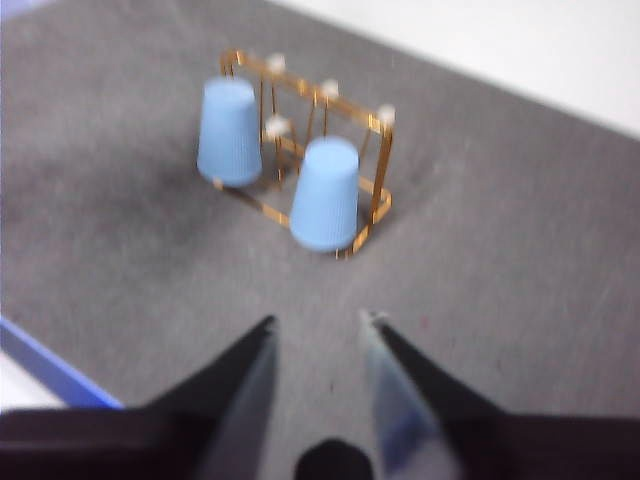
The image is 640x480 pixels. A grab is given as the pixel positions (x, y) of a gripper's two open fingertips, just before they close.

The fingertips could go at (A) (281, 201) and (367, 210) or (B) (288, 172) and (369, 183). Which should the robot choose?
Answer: B

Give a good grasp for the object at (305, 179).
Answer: [[289, 180], [366, 189]]

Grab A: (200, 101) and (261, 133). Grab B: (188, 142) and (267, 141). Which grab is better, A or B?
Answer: A

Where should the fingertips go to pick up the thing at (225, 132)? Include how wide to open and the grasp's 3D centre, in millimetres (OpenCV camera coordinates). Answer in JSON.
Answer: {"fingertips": [[191, 117], [267, 118]], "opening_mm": 86, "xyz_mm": [-113, -140, 521]}

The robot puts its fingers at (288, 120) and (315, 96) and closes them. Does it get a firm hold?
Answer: Yes

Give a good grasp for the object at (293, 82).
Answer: [[293, 115], [309, 100]]

